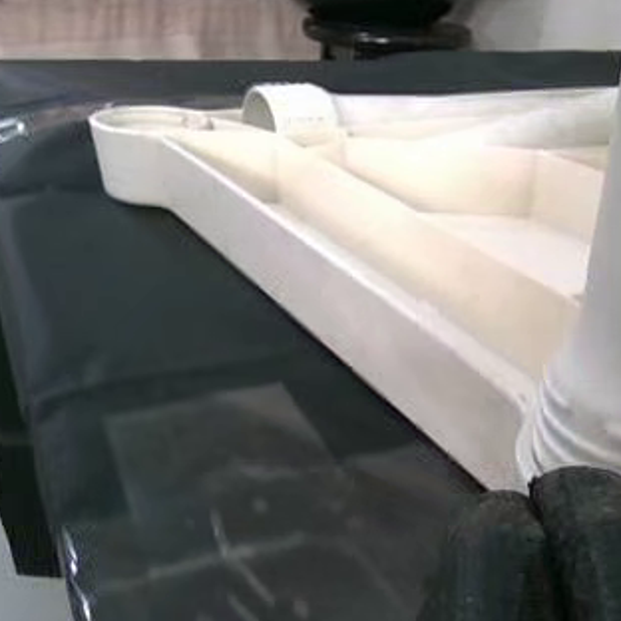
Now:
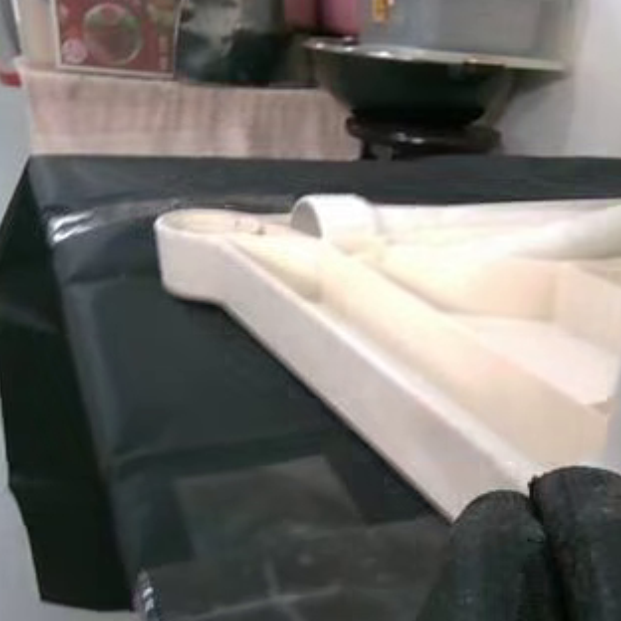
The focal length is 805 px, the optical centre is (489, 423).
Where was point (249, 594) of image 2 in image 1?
[193, 550]
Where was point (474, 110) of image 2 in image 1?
[441, 4]
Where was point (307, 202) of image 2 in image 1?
[259, 92]
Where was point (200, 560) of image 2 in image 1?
[134, 511]
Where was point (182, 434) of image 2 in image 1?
[114, 364]
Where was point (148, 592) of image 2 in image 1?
[71, 554]
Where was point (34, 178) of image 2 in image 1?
out of view
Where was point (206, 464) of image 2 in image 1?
[142, 397]
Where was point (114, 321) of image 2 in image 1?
[38, 238]
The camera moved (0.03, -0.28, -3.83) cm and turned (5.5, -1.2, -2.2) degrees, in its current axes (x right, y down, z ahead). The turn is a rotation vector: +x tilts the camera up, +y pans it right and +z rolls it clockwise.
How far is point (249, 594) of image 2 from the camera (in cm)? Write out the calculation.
Match in image 1: (193, 550)
Lens distortion: small
With the camera's turn undone = (193, 550) rotated by (-5.5, 1.2, 2.2) degrees = (200, 618)
Shift in x = 200 - 249 = -49 px
Pixels from centre = 200 - 489 = -289 px
Depth = (focal length * move right - pixels from centre * move ahead) / shift = (805 * 0.03 - (-289) * (-3.83)) / (-49) = (24.15 - 1106.87) / (-49) = -1082.72 / (-49) = 22.1 cm
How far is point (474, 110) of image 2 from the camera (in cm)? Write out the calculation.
Match in image 1: (441, 4)
Lens distortion: small
With the camera's turn undone = (441, 4) rotated by (-5.5, 1.2, 2.2) degrees = (474, 97)
Shift in y = 97 - 110 = -13 px
Pixels from centre = 97 - 423 = -326 px
Depth = (focal length * move down - pixels from centre * move ahead) / shift = (805 * (-0.28) - (-326) * (-3.83)) / (-13) = (-225.4 - 1248.58) / (-13) = -1473.98 / (-13) = 113.4 cm
